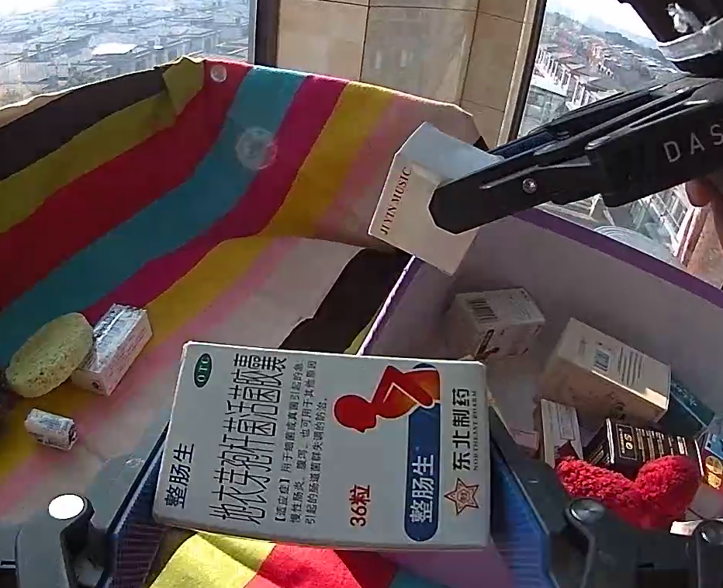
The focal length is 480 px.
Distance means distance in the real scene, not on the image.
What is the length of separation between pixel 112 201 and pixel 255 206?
15.3 centimetres

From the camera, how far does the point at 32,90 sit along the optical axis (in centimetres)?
51.8

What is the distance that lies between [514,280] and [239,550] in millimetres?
303

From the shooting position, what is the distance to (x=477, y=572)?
8.55 inches

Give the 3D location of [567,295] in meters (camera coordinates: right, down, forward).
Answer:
(0.177, 0.003, 0.383)

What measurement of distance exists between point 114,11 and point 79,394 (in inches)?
23.82

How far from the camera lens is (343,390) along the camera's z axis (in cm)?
9.7

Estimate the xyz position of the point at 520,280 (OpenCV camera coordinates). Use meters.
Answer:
(0.139, -0.011, 0.400)

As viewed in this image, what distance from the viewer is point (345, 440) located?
0.09m

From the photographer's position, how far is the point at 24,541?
0.06 meters

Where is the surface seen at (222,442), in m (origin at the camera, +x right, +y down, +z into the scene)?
(-0.027, 0.030, 0.089)

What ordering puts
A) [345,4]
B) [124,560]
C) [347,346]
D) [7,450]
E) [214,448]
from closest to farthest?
[124,560] < [214,448] < [7,450] < [347,346] < [345,4]

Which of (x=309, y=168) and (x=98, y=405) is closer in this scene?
(x=98, y=405)

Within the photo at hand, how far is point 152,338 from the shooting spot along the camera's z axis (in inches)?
14.11

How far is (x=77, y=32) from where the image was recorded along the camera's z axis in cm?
53.5

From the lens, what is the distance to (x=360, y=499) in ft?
0.28

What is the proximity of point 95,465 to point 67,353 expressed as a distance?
8.0 centimetres

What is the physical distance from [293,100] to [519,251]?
265 millimetres

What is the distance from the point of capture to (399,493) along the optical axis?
85 mm

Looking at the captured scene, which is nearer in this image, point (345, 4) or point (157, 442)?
point (157, 442)

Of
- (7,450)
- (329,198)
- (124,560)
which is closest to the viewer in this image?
(124,560)

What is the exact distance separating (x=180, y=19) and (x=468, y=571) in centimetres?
86.5

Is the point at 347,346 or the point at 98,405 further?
the point at 347,346
